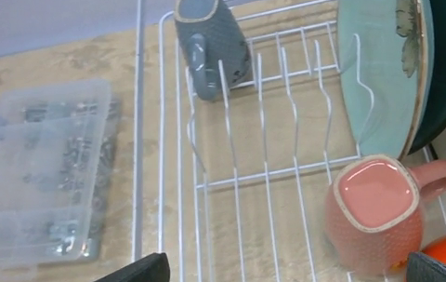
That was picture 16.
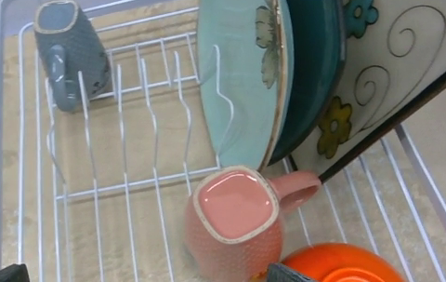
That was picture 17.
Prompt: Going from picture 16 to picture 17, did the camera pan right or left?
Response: Right.

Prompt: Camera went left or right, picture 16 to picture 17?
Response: Right.

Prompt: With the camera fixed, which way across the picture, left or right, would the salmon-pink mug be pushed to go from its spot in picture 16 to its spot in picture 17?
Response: Left.

